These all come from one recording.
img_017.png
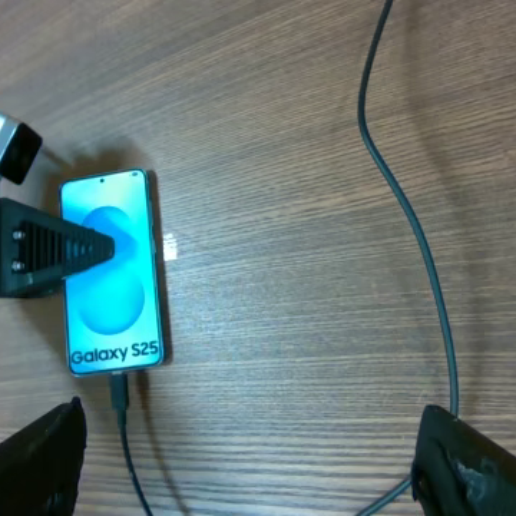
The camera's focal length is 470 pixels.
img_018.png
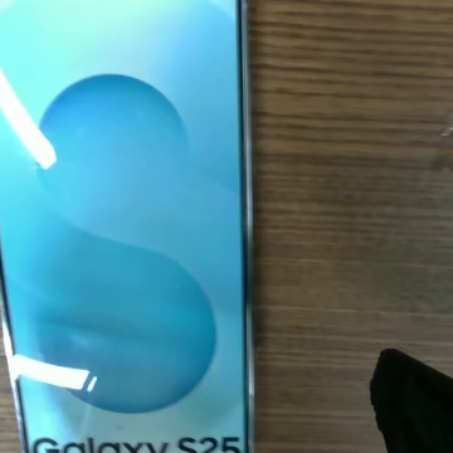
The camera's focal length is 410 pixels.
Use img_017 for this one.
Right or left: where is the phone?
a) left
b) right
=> a
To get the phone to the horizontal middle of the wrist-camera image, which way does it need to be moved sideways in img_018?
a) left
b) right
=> b
